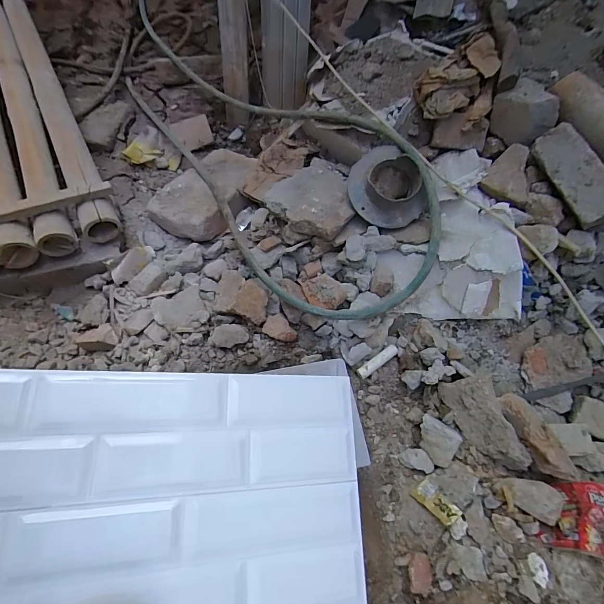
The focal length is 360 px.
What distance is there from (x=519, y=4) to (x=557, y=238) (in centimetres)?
62.8

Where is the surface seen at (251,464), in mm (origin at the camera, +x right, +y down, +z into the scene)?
(-67, 218, 478)

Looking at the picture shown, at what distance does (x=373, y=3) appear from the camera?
105.0 cm

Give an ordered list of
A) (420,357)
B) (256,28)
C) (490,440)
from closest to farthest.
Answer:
(490,440), (420,357), (256,28)

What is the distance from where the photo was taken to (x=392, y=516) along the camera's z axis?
0.633 meters

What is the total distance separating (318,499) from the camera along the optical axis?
486 millimetres

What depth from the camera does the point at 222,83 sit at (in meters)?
1.190

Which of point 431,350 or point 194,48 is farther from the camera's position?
point 194,48

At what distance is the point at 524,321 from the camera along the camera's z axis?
2.379ft

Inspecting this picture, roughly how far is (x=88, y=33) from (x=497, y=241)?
5.118ft

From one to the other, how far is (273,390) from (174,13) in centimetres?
148.5

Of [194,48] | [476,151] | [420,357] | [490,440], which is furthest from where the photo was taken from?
[194,48]

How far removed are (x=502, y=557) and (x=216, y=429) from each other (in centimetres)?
48.1

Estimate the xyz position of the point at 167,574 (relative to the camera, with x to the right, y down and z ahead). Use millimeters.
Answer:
(-153, 311, 407)

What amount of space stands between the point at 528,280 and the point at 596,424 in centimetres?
27.2

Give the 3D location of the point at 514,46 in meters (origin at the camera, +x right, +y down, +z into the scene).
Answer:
(0.430, -0.518, 0.723)

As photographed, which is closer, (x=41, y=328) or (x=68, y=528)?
(x=68, y=528)

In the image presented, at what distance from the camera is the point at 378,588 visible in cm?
58.5

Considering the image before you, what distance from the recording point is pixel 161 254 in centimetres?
90.0

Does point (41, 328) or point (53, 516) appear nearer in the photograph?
point (53, 516)

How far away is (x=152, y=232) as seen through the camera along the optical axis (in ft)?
3.022

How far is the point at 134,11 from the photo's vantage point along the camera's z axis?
1.340 metres
